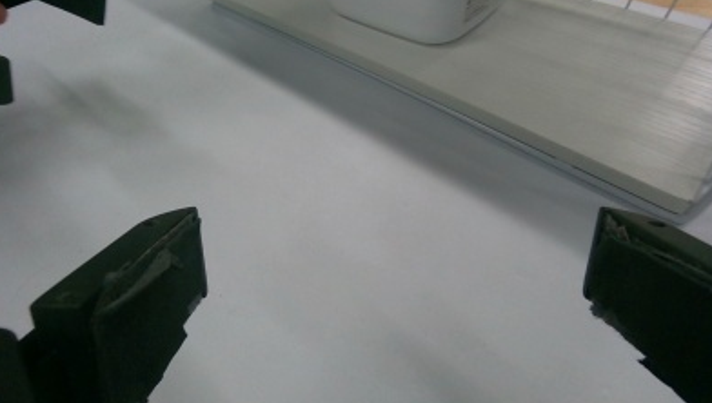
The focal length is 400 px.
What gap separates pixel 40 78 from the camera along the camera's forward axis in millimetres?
311

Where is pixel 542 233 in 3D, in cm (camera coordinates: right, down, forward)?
(9.0, 1.5, 18.9)

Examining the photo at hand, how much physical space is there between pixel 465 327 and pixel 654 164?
0.409 ft

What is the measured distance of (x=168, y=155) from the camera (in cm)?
24.7

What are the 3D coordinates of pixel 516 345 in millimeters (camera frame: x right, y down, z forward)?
(65, 58, 159)

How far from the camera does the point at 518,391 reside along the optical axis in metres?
0.15

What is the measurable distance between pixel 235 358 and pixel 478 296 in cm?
10.8

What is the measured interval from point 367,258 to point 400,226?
24 millimetres

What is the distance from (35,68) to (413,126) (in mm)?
313

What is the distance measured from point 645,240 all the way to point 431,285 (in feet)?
0.36

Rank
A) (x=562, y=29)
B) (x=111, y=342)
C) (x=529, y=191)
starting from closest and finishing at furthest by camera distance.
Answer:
(x=111, y=342) → (x=529, y=191) → (x=562, y=29)

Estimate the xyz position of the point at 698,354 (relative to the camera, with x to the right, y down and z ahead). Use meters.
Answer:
(0.058, 0.026, 0.066)

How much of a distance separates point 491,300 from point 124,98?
28.1cm

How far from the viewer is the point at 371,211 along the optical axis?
206 millimetres

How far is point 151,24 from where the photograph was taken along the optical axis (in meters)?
0.35

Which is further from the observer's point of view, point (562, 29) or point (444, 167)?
point (562, 29)

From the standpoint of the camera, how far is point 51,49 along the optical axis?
1.102ft

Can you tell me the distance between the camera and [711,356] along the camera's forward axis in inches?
2.53

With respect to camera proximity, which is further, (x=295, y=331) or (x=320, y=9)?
(x=320, y=9)

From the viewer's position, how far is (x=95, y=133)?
0.27 m

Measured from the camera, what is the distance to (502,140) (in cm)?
22.6

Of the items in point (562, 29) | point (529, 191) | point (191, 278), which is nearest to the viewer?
point (191, 278)

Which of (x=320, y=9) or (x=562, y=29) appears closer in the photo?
(x=562, y=29)
